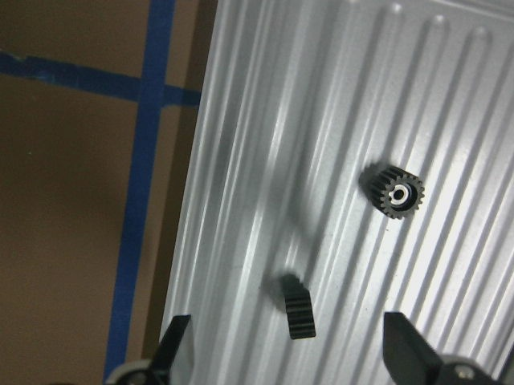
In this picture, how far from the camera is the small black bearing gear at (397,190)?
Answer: 16.6 centimeters
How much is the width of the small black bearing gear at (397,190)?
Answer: 2.3 centimeters
